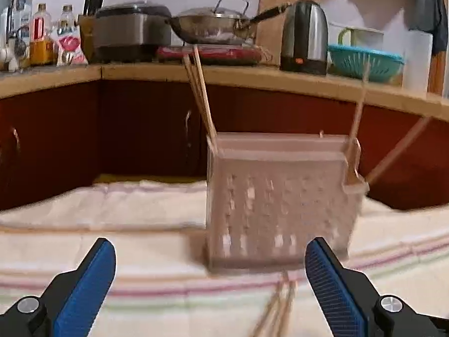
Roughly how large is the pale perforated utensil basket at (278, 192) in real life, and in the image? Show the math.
True size: about 15.2 cm
Opposite edges: (286, 266), (288, 134)
Size in pixels = sqrt((288 - 286)^2 + (266 - 134)^2) = 132 px
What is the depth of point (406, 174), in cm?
65.5
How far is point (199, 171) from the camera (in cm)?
87.7
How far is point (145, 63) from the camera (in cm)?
92.8
